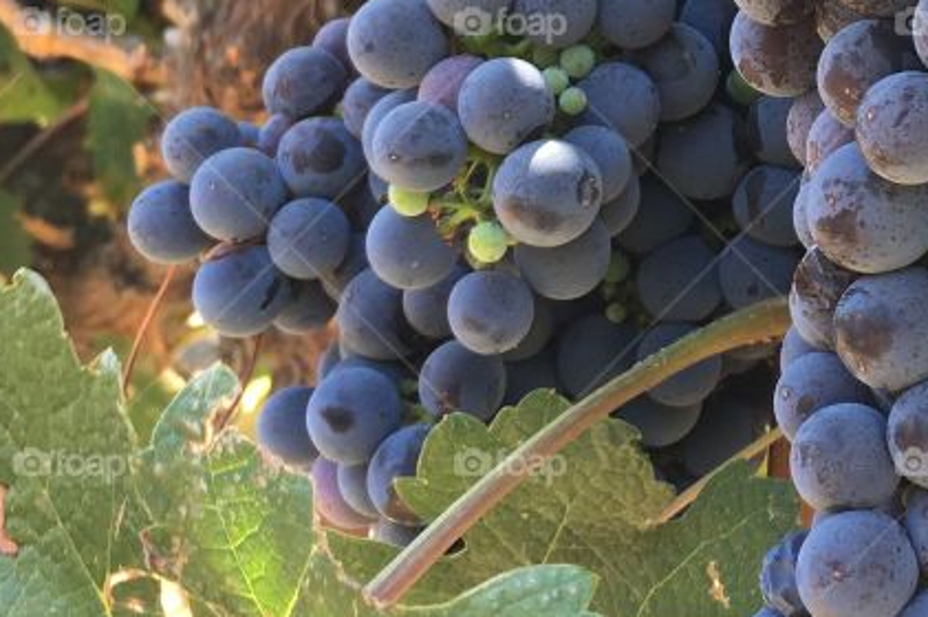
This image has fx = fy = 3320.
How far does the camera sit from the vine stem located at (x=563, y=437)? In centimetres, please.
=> 38.9 centimetres
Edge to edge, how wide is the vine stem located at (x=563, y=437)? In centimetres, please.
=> 0.4 centimetres
